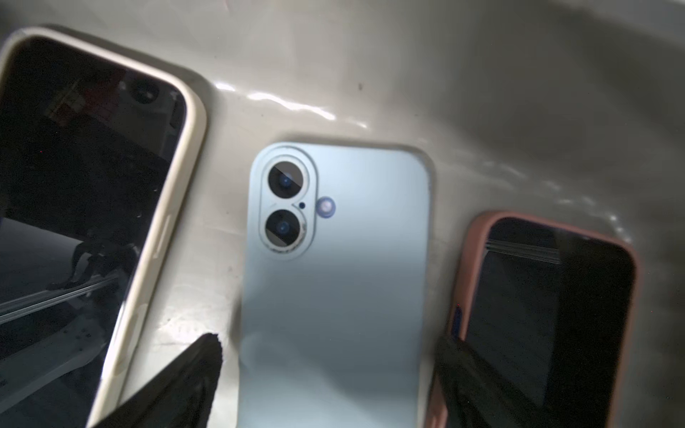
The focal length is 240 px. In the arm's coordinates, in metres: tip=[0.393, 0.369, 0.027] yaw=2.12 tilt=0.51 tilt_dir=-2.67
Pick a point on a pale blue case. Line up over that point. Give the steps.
Pale blue case: pixel (334, 296)
Spot straight below the gripper: (333, 344)
Offset right in the image ≈ 0.000 m
Offset up in the image ≈ 0.017 m
Image right, in the arm's axes = (cos(yaw), sin(yaw)) = (cos(2.12), sin(2.12)) = (-0.522, 0.853)
Image up, in the arm's axes = (-sin(yaw), cos(yaw)) = (-0.853, -0.522)
Move = offset right × image right + offset up × image up = 0.000 × (-0.522, 0.853) + 0.017 × (-0.853, -0.522) = (-0.015, -0.009) m
Target = tip + move = (0.393, 0.369) + (-0.015, -0.009) = (0.378, 0.360) m
Length of the move = √((-0.015)² + (-0.009)²) = 0.017 m
Lined up before the move (within 0.02 m)? 0.017 < 0.02, so yes
